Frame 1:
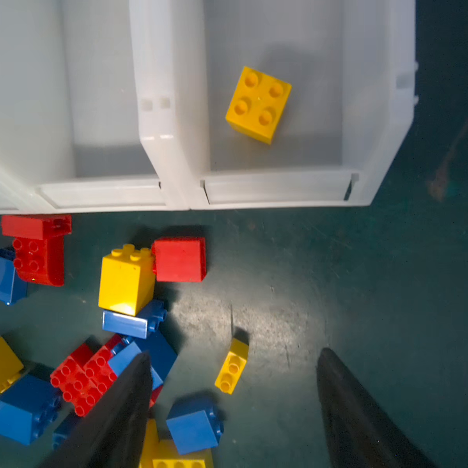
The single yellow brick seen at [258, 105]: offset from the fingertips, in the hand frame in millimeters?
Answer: Right 21 mm, up 73 mm, forward 111 mm.
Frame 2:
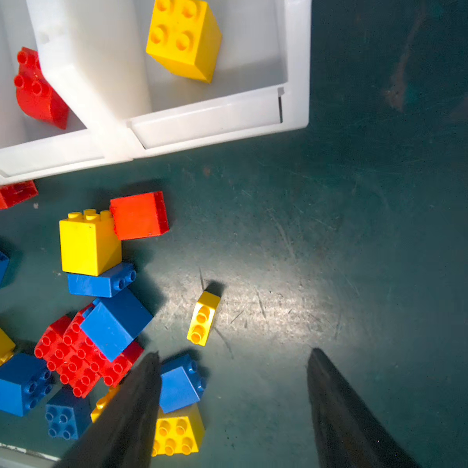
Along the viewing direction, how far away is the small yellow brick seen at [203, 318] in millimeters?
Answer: 199 mm.
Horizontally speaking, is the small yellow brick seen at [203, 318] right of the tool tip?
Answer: No.
